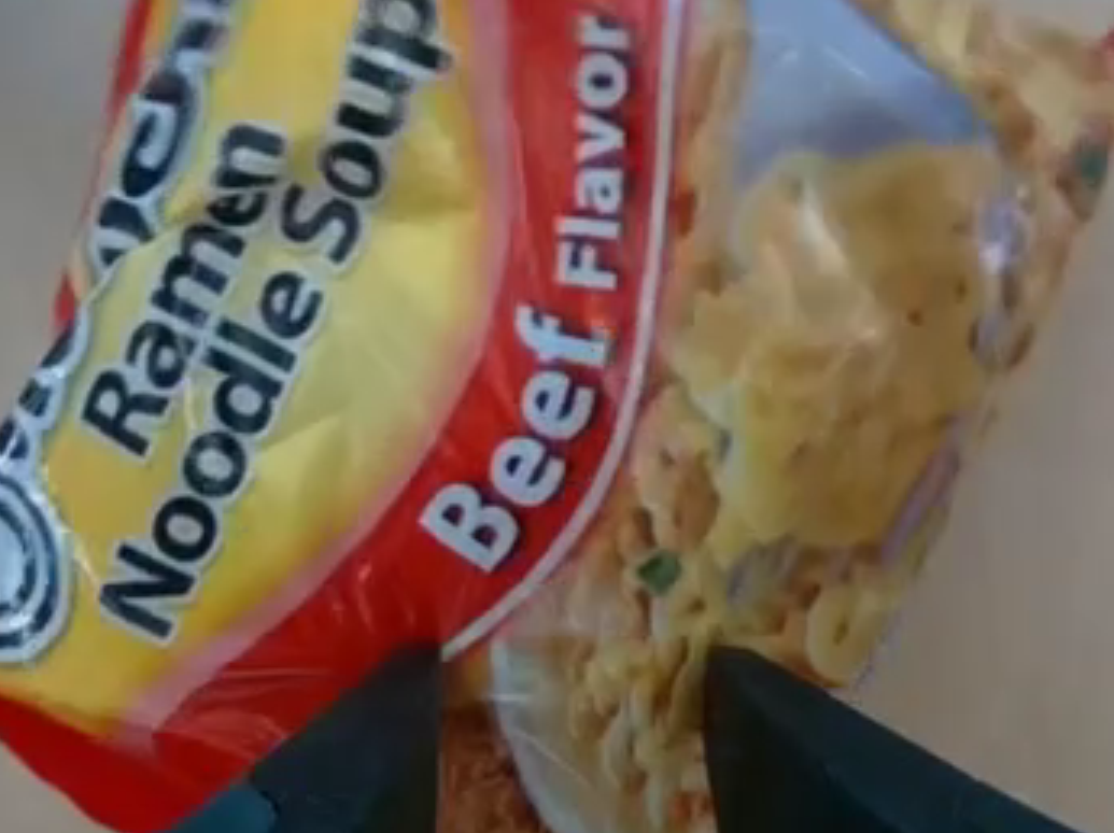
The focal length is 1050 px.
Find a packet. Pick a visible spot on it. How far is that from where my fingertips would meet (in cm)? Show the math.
Where the fingertips would meet: at (567, 686), depth ≈ 11.0 cm
Packet: at (595, 198), depth ≈ 10.1 cm
Ahead = object depth − fingertip depth = 10.1 − 11.0 = -0.9 cm
Right of the fingertips ≈ 0.2 cm
Down from the fingertips ≈ -4.8 cm
Distance = √(ahead² + right² + down²) = √((-0.9)² + 0.2² + (-4.8)²) = 4.9 cm
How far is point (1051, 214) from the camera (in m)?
0.106
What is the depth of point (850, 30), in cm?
10.3
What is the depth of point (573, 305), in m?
0.102
